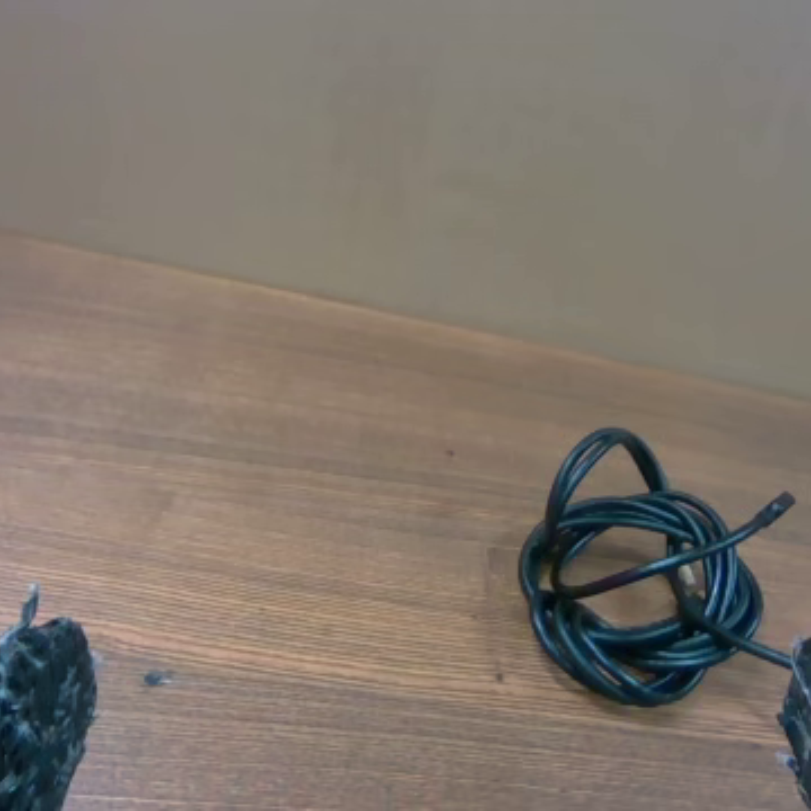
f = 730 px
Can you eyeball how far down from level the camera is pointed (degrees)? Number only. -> 30
